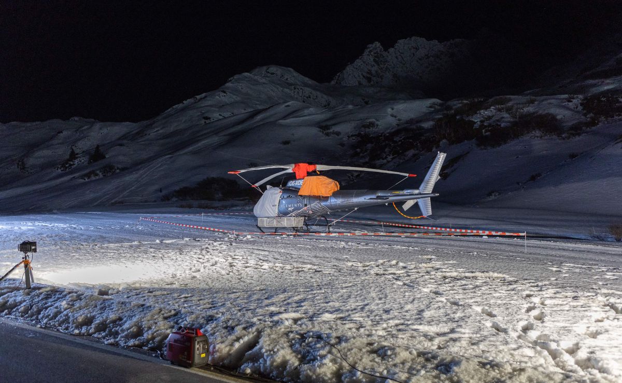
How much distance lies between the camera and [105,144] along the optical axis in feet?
257

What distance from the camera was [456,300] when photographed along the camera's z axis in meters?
7.21

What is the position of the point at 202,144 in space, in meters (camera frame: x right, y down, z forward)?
(-12.86, -5.58, 57.69)

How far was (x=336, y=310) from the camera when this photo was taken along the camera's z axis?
6.70 metres

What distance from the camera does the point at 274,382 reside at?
4.68m

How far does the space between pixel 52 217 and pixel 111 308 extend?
22771 millimetres

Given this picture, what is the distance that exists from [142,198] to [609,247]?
1337 inches

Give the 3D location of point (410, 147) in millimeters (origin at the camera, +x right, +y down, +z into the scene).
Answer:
(8477, -3740, 41406)

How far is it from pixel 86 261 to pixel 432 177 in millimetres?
9711

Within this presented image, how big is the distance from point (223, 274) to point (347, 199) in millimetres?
6566

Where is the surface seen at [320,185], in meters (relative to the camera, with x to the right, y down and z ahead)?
(0.31, -0.21, 15.46)

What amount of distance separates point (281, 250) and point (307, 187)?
3.23 metres

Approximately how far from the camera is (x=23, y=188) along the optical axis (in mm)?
52062

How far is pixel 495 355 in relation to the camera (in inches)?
197

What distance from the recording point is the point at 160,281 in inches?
351

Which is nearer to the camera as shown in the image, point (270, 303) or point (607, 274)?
point (270, 303)

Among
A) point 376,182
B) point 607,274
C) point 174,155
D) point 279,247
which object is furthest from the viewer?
point 174,155

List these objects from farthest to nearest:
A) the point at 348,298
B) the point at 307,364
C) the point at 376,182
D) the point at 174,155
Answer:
the point at 174,155 → the point at 376,182 → the point at 348,298 → the point at 307,364

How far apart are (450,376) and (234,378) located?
2.07 metres

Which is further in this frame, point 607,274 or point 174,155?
point 174,155

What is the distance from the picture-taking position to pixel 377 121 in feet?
177

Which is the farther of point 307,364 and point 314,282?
point 314,282

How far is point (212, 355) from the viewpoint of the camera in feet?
17.3
